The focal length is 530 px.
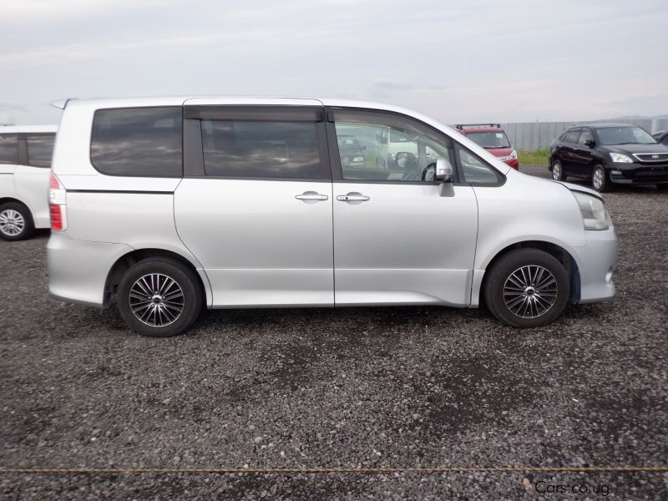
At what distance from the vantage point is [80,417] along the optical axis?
3158 millimetres

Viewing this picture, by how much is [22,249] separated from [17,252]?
265 mm

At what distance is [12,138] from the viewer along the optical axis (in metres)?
8.87

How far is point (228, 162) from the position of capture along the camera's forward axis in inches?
164

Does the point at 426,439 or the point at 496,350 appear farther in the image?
the point at 496,350

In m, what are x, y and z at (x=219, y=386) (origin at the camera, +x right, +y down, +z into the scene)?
(-0.76, 0.90, 3.53)

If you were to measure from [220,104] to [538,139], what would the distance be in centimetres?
3162

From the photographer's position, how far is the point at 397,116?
4.32 metres

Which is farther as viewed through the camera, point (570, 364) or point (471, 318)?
point (471, 318)

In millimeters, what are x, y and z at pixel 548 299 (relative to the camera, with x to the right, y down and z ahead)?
(1738, 396, 4320)

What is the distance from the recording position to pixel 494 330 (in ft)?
14.4

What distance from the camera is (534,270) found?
4.27 m

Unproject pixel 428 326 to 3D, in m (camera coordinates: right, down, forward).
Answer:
(0.80, 0.65, 4.50)

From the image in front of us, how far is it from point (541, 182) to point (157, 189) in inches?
121

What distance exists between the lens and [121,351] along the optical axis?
13.5ft

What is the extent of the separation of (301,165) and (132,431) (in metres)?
2.25

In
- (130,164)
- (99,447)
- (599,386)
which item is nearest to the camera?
(99,447)

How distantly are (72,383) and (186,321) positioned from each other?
38.1 inches

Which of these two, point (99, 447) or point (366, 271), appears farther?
point (366, 271)

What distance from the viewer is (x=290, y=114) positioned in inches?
166

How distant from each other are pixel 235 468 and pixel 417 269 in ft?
7.12

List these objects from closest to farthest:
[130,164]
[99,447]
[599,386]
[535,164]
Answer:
[99,447] < [599,386] < [130,164] < [535,164]

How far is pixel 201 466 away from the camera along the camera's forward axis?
2678 millimetres
